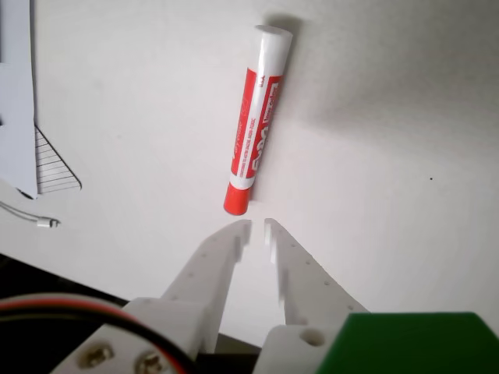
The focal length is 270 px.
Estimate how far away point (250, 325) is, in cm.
33.4
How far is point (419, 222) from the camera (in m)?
0.19
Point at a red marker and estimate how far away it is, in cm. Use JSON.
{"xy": [263, 74], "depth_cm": 13.1}
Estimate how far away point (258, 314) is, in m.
0.31
